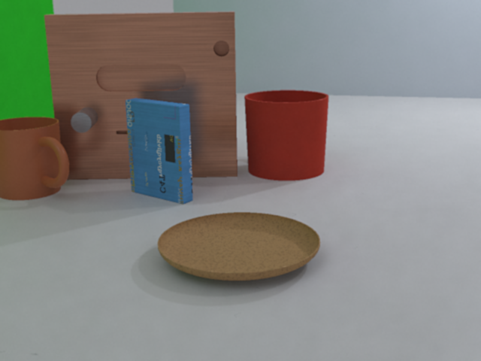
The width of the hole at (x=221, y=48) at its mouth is 1.8 centimetres.
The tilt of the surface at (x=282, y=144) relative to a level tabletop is 88°.
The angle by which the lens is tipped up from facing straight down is 74°.
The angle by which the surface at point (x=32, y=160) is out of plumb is 3°.
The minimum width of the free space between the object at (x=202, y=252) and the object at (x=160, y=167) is 8.1 centimetres.
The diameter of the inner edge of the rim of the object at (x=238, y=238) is 12.9 centimetres.
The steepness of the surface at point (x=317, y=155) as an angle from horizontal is 87°.
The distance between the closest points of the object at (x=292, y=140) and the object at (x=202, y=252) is 15.5 centimetres.
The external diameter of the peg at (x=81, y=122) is 2.2 centimetres.
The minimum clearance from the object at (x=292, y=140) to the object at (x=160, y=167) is 10.6 centimetres.
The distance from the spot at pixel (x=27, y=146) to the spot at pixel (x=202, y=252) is 25.0 centimetres.
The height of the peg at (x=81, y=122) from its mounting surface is 3.5 centimetres.
